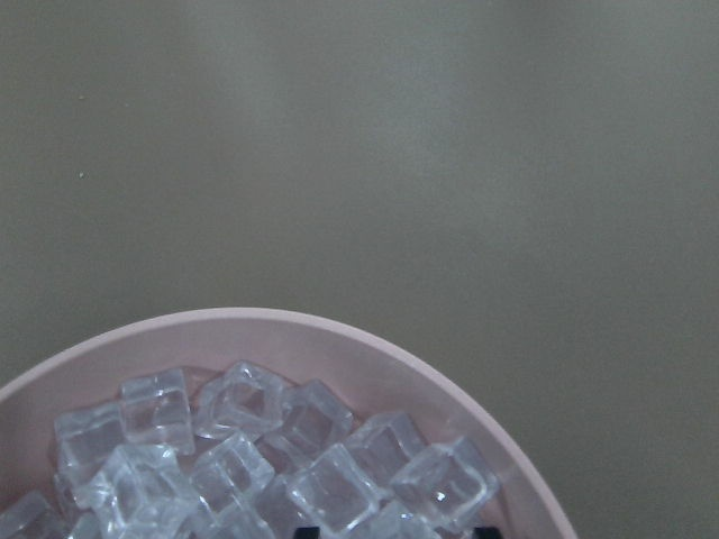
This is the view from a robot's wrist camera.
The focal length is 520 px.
### When you look at this photo, can you tell me which of the two, point (201, 78) or point (370, 438), is positioned farther away from the camera that took it? Tell me briefly.
As for point (201, 78) and point (370, 438), the farther away is point (201, 78).

### How far is point (35, 319) from point (183, 145)? Tell me briefly.
distance from point (35, 319) to point (183, 145) is roughly 12.2 centimetres

### How far off is point (329, 17) from point (676, 286)? Tell me briefly.
Measured point to point, point (676, 286) and point (329, 17) are 26.7 centimetres apart.

